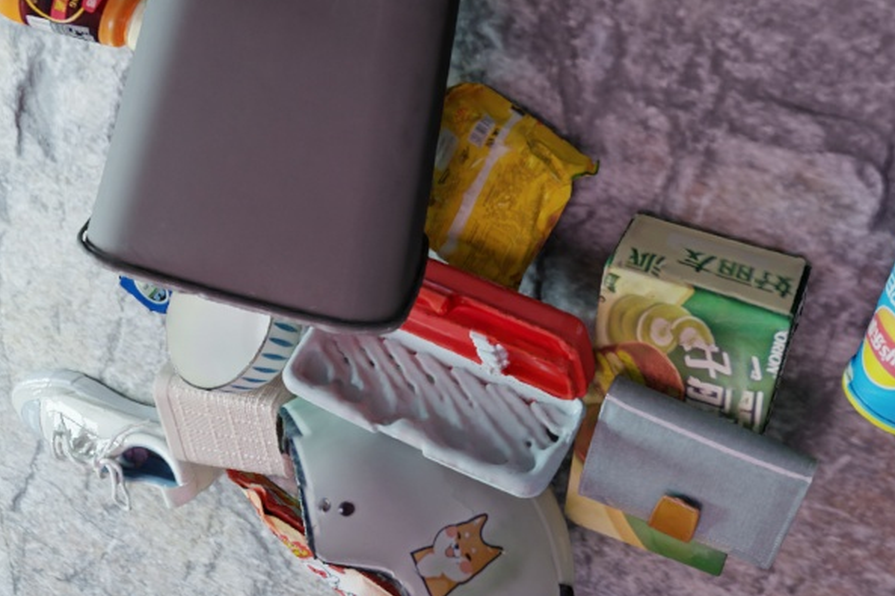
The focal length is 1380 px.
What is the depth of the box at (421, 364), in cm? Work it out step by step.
Endpoints: (303, 337), (568, 451)
Real span ≈ 18.5 cm
Span in the image = √((568 − 303)² + (451 − 337)²) = 288 px
Distance = focal length × real span ÷ span in the image = 1380 × 18.5 ÷ 288 = 88.6 cm
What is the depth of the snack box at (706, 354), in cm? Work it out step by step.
Endpoints: (717, 235), (626, 544)
Real span ≈ 21.0 cm
Span in the image = √((717 − 626)² + (544 − 235)²) = 322 px
Distance = focal length × real span ÷ span in the image = 1380 × 21.0 ÷ 322 = 90.0 cm
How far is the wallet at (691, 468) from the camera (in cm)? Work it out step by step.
Endpoints: (591, 431), (795, 515)
Real span ≈ 13.8 cm
Span in the image = √((795 − 591)² + (515 − 431)²) = 221 px
Distance = focal length × real span ÷ span in the image = 1380 × 13.8 ÷ 221 = 86.2 cm
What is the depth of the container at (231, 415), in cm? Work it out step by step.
Endpoints: (155, 378), (290, 397)
Real span ≈ 11.0 cm
Span in the image = √((290 − 155)² + (397 − 378)²) = 136 px
Distance = focal length × real span ÷ span in the image = 1380 × 11.0 ÷ 136 = 111.6 cm
